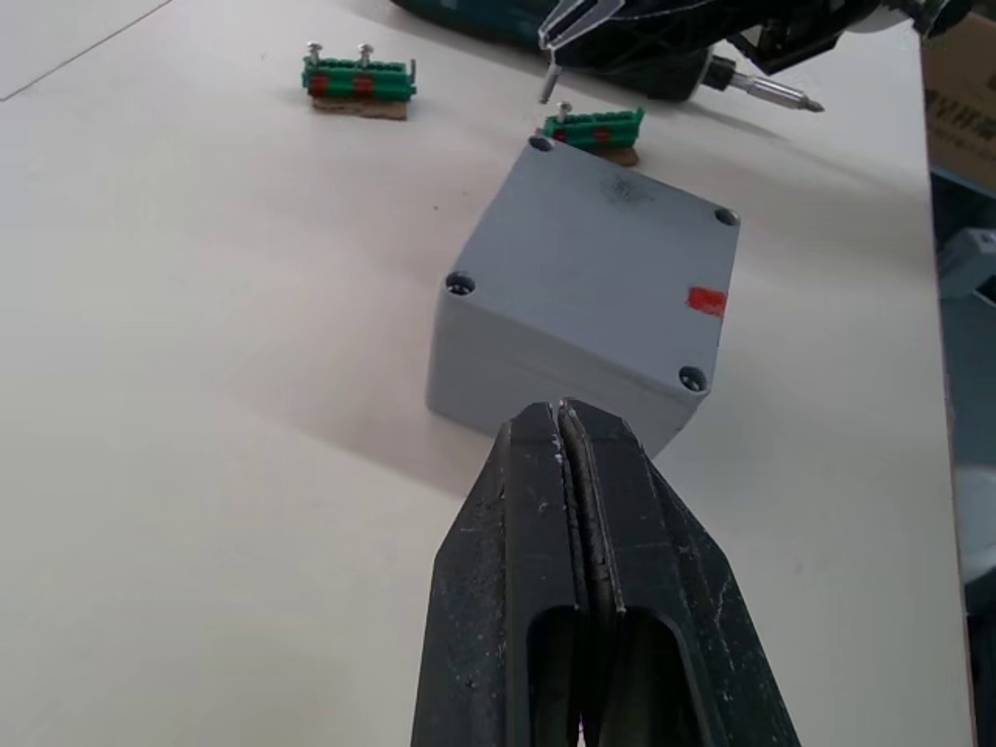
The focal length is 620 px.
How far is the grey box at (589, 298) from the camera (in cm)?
16.3
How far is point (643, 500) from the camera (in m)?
0.068
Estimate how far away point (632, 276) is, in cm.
16.5
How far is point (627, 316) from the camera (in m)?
0.156
